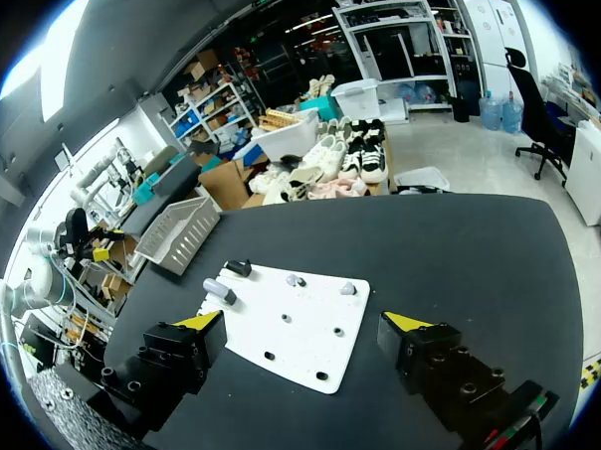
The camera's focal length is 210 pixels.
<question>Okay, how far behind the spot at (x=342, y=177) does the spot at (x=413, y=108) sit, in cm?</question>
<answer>140 cm</answer>
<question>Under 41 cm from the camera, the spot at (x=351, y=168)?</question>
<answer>no</answer>
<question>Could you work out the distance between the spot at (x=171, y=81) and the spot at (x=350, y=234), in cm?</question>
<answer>551 cm</answer>
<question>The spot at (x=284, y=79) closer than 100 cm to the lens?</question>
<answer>no</answer>
